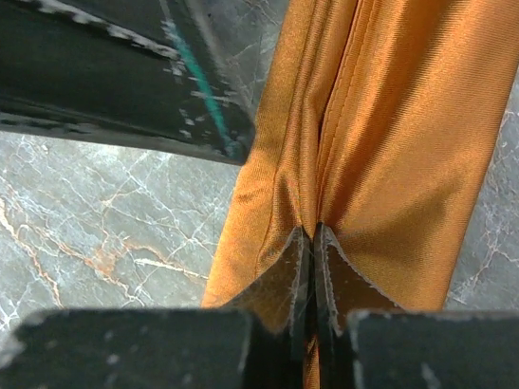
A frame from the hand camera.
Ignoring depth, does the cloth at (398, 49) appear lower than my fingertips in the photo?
No
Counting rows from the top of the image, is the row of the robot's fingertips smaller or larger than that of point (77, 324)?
Smaller
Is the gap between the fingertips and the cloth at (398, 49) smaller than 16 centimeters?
Yes
